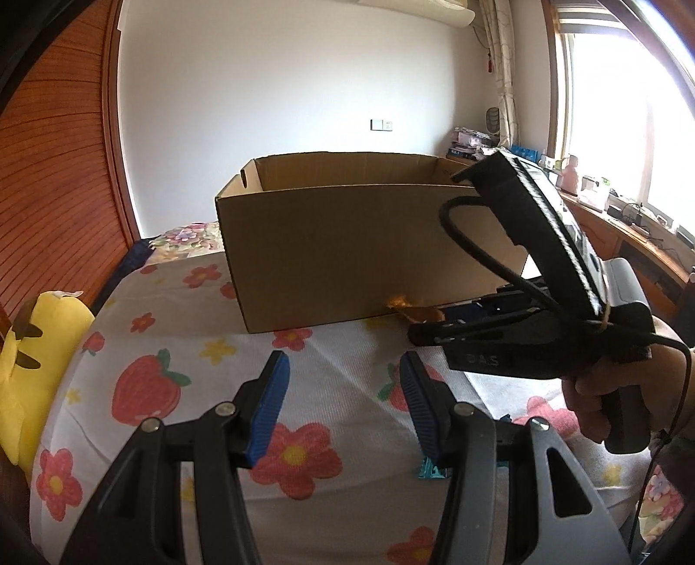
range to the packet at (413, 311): 0.232 metres
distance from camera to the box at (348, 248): 0.195 metres
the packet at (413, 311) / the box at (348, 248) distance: 0.085 metres
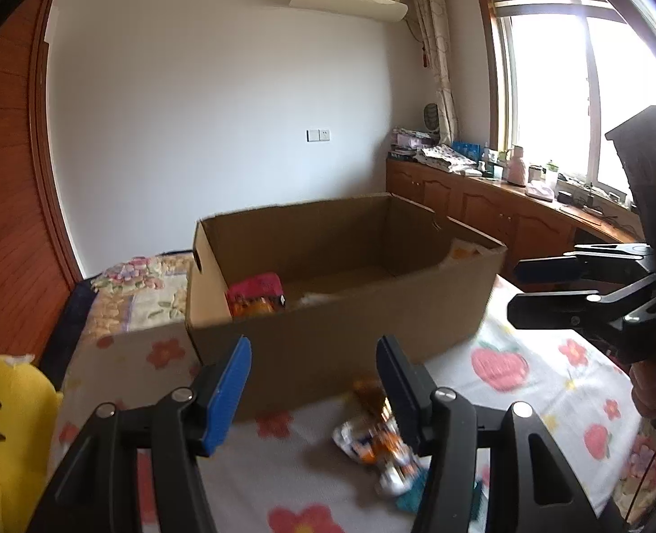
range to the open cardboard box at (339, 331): 0.195 metres
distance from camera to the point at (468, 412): 0.065 metres
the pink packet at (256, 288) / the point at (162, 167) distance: 1.669 metres
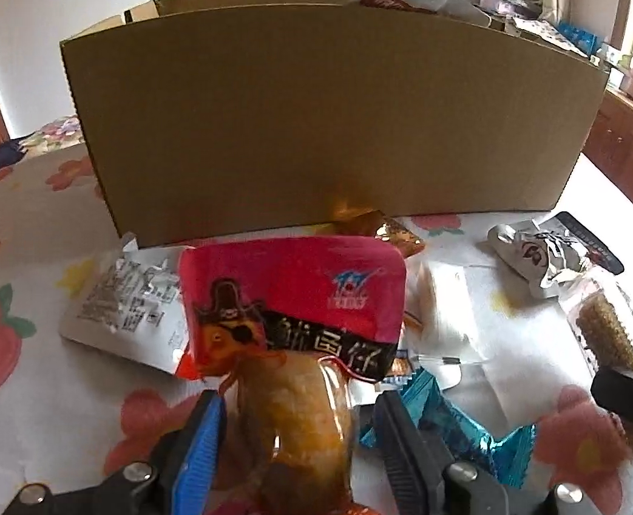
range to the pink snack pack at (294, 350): 0.116 metres
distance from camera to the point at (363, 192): 0.205 metres
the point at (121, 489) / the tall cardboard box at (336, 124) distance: 0.165 metres
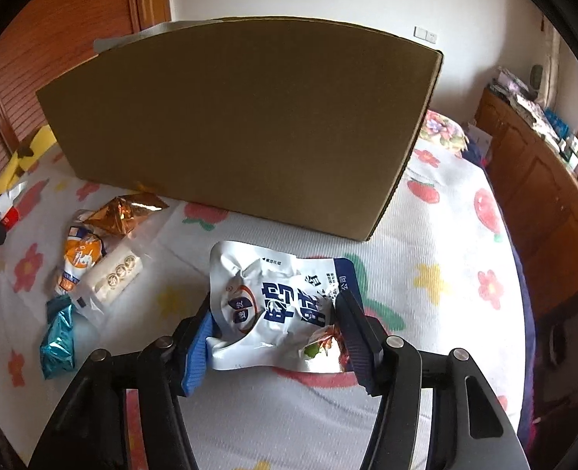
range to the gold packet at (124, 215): 0.134 metres
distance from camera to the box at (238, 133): 0.108 metres
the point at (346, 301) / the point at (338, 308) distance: 0.006 metres
